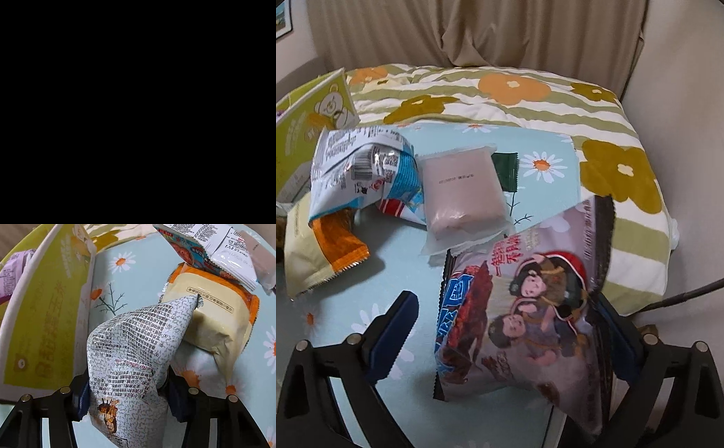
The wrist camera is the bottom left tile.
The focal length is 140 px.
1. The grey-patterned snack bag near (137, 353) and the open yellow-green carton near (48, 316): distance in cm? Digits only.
8.4
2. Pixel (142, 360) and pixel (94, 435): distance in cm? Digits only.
13.3
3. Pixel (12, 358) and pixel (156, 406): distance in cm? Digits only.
9.7
